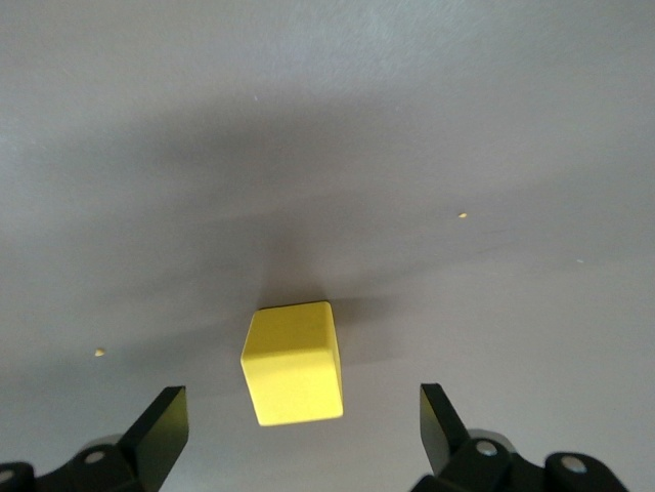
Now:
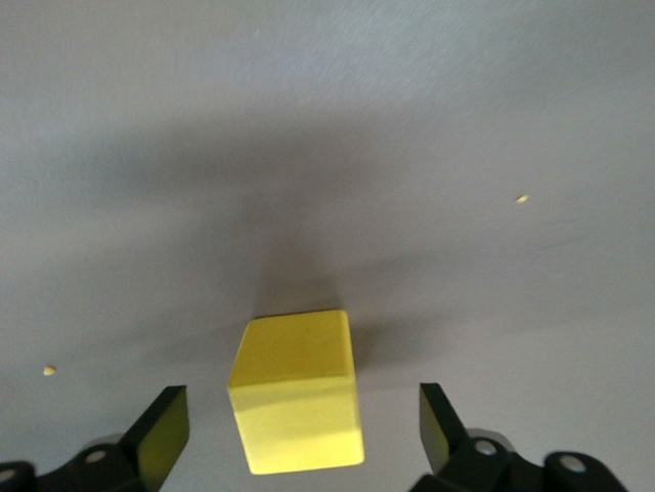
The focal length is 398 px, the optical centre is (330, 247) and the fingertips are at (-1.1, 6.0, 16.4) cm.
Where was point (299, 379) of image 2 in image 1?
[294, 353]
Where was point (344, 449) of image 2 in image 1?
[328, 405]
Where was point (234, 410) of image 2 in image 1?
[246, 376]
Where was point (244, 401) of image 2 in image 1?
[253, 370]
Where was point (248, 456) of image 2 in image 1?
[256, 411]
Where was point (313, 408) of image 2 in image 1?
[304, 375]
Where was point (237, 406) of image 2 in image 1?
[248, 374]
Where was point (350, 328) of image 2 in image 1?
[333, 315]
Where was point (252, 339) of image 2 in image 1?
[257, 325]
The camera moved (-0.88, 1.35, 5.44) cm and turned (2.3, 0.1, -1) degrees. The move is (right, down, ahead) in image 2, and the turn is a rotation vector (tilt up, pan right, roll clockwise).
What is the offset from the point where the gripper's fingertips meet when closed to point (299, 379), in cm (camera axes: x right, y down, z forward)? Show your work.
Same point in image 1: (294, 353)
Lens distortion: small
With the camera's turn undone = (294, 353) rotated by (-2.3, -0.1, 1) degrees = (291, 370)
Disparity in y = 370 - 379 = -9 px, too small to triangulate
Depth by eye: about 15.5 cm
Right of the camera = (x - centre x) * depth / focal length = (299 - 330) * 15.5 / 398 = -1.2 cm
Down from the camera = (y - centre y) * depth / focal length = (379 - 247) * 15.5 / 398 = 5.1 cm
Offset = (right, down, depth) - fingertips = (-1.2, 5.1, 15.5) - (-1.1, 6.0, 16.4) = (-0.1, -0.9, -0.9) cm
Would closing now pinch that exact spot? yes
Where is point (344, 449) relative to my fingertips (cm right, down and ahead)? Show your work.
Same point in image 1: (328, 405)
Lens distortion: small
With the camera's turn undone = (328, 405) rotated by (-2.3, -0.1, 1) degrees = (324, 424)
Disparity in y = 424 - 449 = -25 px
Pixels from centre = 424 - 247 = 177 px
Depth = (focal length * move down - pixels from centre * move ahead) / disparity = (398 * 1.35 - 177 * 5.44) / (-25) = (537.3 - 962.88) / (-25) = -425.58 / (-25) = 17.0 cm
Right of the camera = (x - centre x) * depth / focal length = (344 - 330) * 17.0 / 398 = 0.6 cm
Down from the camera = (y - centre y) * depth / focal length = (449 - 247) * 17.0 / 398 = 8.6 cm
Offset = (right, down, depth) - fingertips = (0.6, 8.6, 17.0) - (-1.1, 6.0, 16.4) = (1.7, 2.6, 0.6) cm
Would closing now pinch that exact spot? no
